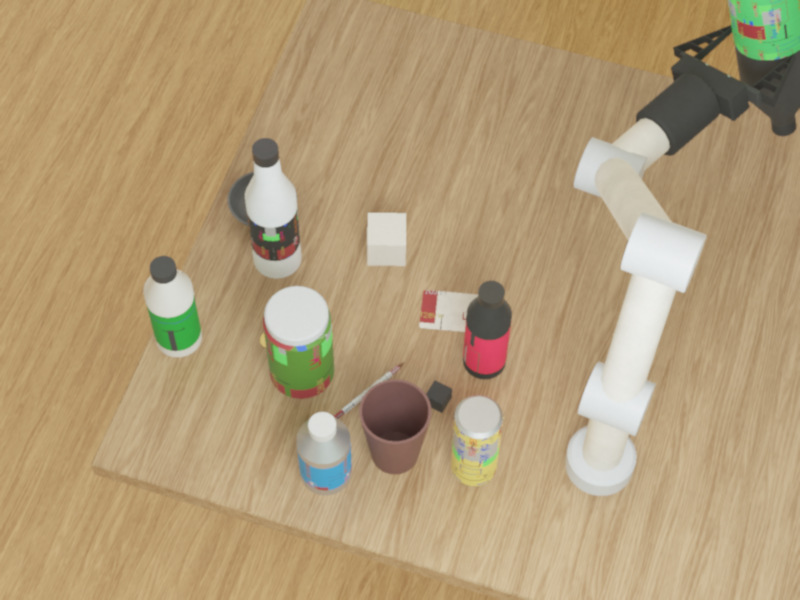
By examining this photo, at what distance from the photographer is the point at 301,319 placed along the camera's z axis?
178.2cm

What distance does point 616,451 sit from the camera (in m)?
1.766

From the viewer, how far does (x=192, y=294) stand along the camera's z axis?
6.039 feet

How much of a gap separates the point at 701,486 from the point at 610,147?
0.406m

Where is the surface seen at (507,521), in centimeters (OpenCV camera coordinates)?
(12.2, 25.2, 181.2)

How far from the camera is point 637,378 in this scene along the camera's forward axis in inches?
64.81

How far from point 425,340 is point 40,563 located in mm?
1002

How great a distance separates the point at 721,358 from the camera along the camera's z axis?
75.65 inches

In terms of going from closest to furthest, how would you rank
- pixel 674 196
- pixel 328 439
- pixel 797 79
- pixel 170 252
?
1. pixel 328 439
2. pixel 797 79
3. pixel 674 196
4. pixel 170 252

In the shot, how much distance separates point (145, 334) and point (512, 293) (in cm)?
105.7

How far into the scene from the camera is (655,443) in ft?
6.113

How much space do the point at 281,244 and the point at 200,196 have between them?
1.111 m

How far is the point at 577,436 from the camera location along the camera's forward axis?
1.829m

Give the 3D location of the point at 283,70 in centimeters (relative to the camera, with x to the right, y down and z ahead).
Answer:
(-15.7, -30.9, 214.3)

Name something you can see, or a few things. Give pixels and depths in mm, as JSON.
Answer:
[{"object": "cup", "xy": [395, 421], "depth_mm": 1847}, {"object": "can", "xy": [476, 440], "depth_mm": 1726}]

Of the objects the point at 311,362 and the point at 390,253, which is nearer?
the point at 311,362

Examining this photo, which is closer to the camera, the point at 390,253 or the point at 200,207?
the point at 390,253

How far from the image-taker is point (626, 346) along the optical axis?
161.6 cm
